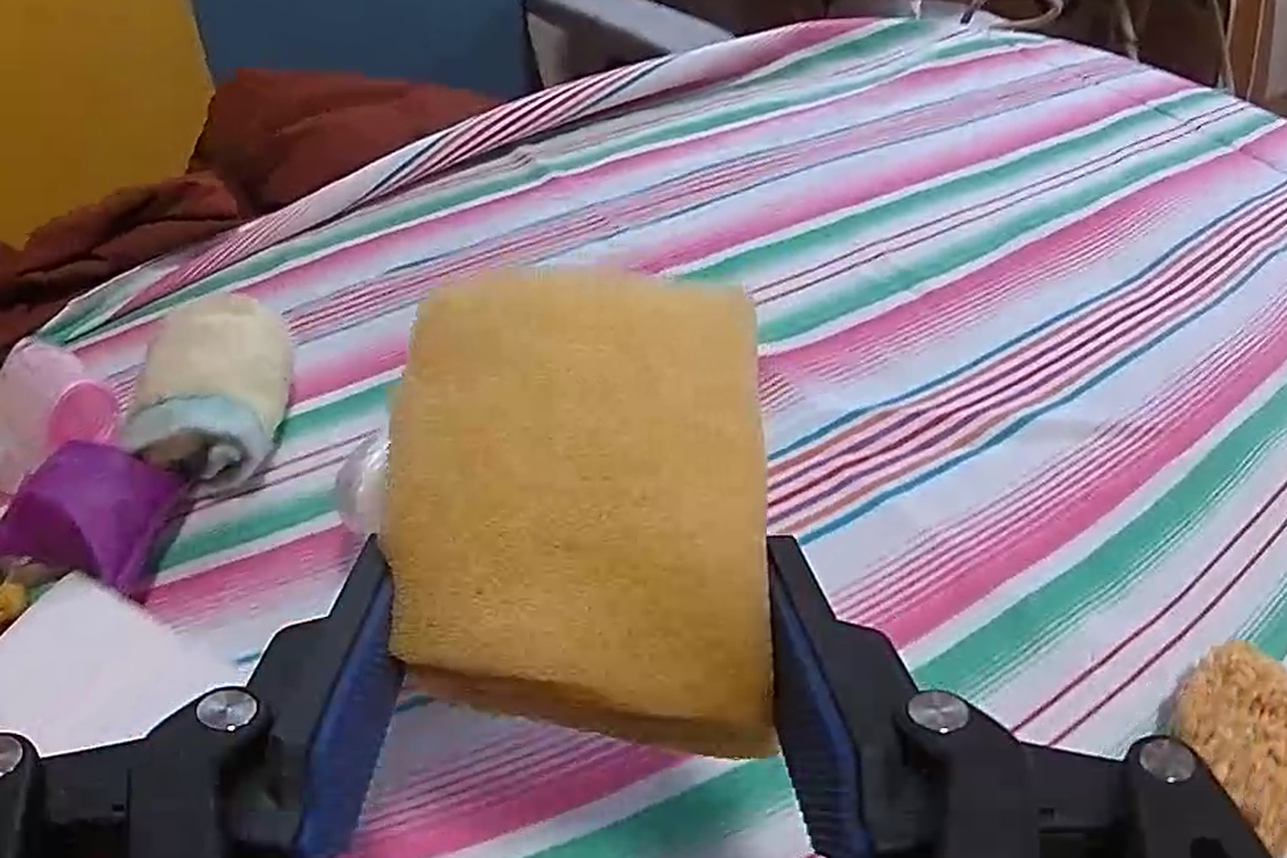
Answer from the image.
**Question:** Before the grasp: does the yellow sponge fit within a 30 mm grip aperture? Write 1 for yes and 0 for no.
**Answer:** 0

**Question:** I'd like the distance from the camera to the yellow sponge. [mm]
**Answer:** 109 mm

